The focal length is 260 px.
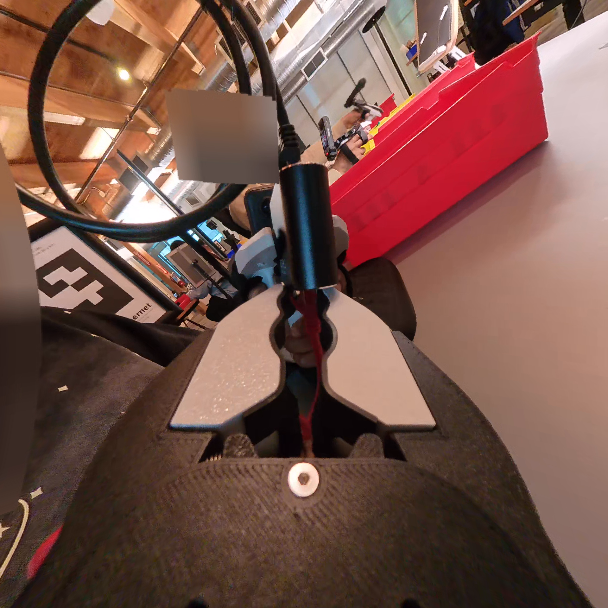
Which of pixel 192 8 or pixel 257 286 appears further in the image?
pixel 192 8

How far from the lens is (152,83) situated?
135.14 inches

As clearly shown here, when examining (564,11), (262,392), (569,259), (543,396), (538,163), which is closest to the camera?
(262,392)

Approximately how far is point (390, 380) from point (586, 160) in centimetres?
31.9

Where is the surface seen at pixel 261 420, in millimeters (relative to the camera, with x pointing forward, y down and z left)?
(69, 32, 12)

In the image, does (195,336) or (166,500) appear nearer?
(166,500)

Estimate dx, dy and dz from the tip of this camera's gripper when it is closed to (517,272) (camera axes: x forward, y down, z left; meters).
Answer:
(0.049, -0.016, -0.162)

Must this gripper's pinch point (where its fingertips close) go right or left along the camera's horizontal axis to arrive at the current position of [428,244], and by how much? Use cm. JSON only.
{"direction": "right", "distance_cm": 14.9}

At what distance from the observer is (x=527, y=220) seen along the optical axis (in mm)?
226

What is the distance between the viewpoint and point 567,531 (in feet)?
0.31

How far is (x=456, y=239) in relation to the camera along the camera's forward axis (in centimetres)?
27.6

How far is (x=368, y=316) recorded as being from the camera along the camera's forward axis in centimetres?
10.2

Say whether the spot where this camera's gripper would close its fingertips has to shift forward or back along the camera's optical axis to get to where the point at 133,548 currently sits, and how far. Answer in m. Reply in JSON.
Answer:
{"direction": "back", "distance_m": 0.103}

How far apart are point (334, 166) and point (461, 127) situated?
2.047ft

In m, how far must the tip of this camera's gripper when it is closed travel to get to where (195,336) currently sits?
0.31

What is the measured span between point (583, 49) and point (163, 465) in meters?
0.79

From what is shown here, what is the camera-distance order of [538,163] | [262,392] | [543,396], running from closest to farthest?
[262,392] < [543,396] < [538,163]

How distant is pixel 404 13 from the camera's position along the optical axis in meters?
4.61

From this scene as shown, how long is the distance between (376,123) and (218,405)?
1580mm

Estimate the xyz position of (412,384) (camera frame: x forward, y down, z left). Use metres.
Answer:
(0.074, 0.024, -0.032)

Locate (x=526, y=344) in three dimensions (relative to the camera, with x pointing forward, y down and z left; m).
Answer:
(0.152, 0.024, -0.133)

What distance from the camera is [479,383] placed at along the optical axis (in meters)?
0.15

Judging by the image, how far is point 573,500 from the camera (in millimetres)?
99

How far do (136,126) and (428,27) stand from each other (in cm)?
469.9

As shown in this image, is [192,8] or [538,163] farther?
[192,8]

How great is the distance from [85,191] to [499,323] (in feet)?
18.82

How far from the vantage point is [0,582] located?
0.458 feet
